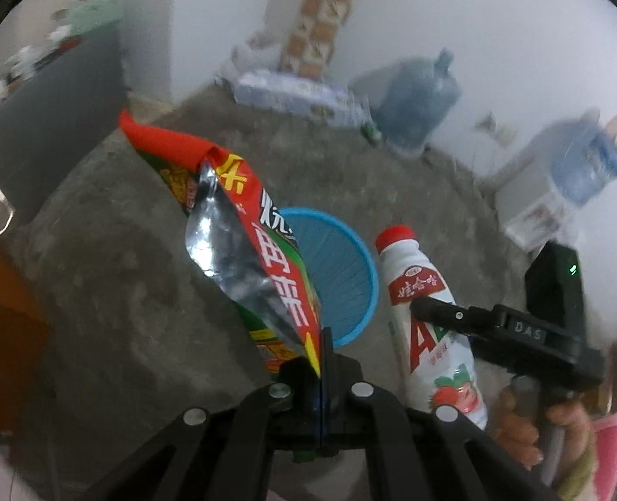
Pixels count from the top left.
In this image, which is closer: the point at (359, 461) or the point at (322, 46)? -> The point at (359, 461)
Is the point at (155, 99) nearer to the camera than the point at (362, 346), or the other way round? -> The point at (362, 346)
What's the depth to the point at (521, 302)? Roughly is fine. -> Around 88 cm
